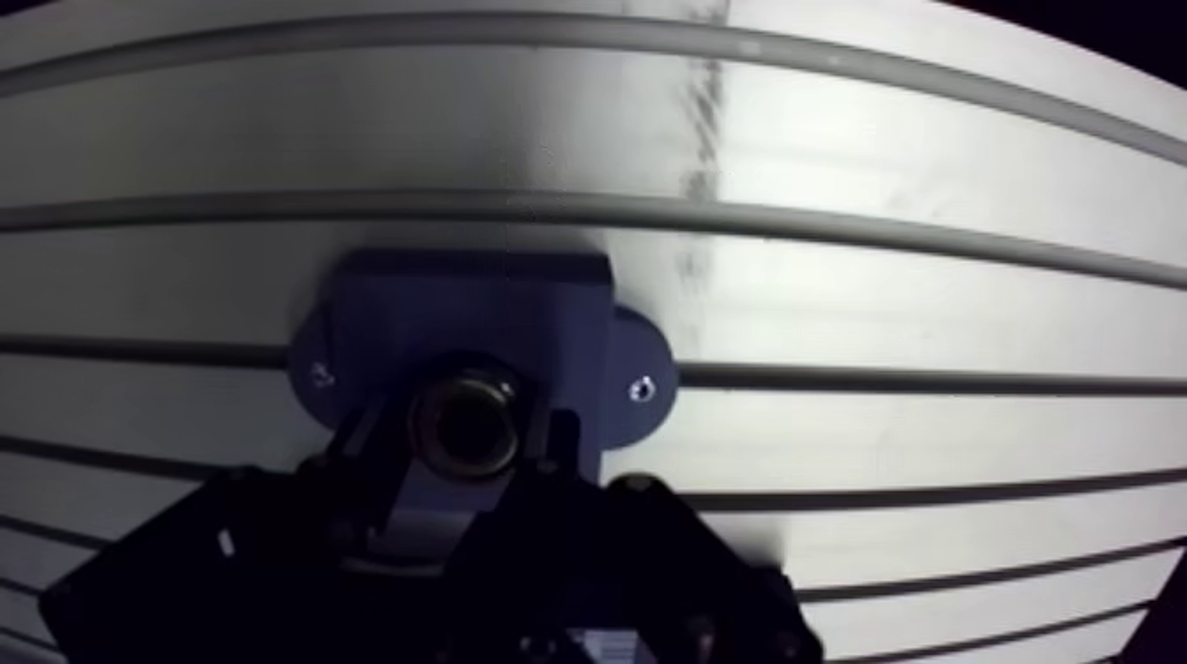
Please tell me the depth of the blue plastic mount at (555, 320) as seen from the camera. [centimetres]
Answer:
17.5
